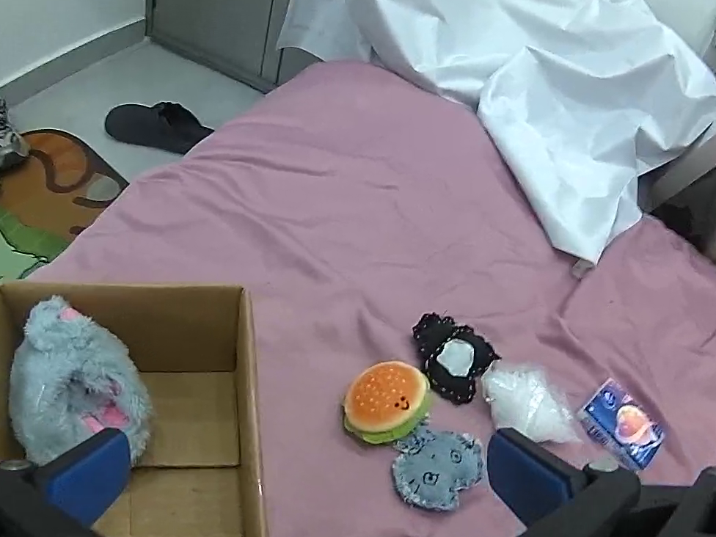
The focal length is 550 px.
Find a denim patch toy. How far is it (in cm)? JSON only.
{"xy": [438, 467], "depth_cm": 33.9}
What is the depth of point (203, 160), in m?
0.50
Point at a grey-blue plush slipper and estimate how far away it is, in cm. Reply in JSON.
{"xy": [74, 386], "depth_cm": 27.2}
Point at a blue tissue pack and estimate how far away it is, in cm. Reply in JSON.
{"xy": [620, 425], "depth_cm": 37.0}
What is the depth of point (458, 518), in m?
0.33
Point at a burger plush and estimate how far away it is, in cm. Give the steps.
Pixel: (386, 400)
Edge pixels: (352, 434), (419, 370)
Apparent size = √((419 − 352)² + (434 − 370)²) = 93 px
Actual size ≈ 6.2 cm
Distance = focal length × actual size / apparent size = 550 × 6.2 / 93 = 36.7 cm
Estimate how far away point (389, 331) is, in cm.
40.4
